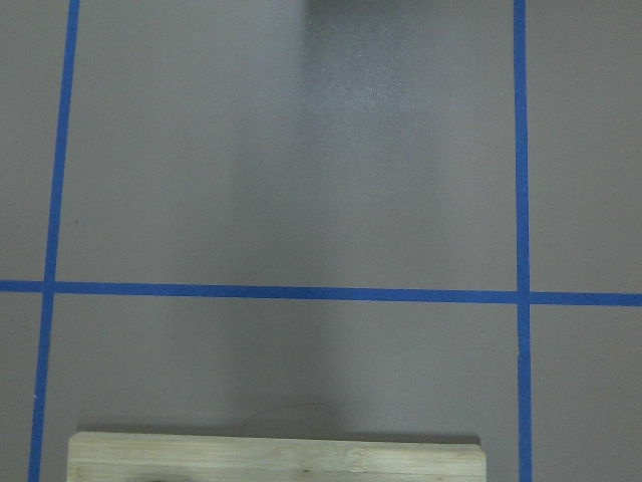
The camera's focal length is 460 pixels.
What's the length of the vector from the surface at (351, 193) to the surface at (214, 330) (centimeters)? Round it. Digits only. 16
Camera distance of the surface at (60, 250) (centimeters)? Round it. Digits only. 41
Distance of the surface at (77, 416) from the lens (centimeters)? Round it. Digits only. 39
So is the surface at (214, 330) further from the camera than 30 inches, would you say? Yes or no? no
